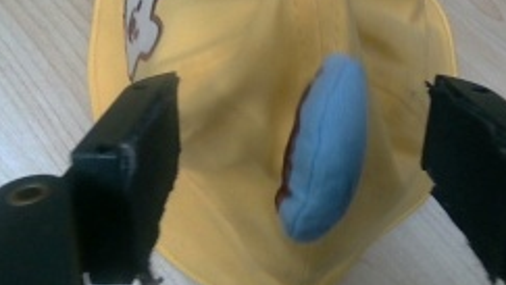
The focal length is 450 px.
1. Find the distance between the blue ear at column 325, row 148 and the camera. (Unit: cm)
10.1 centimetres
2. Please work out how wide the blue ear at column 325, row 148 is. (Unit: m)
0.015 metres
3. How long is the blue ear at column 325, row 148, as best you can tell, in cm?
3.7 centimetres
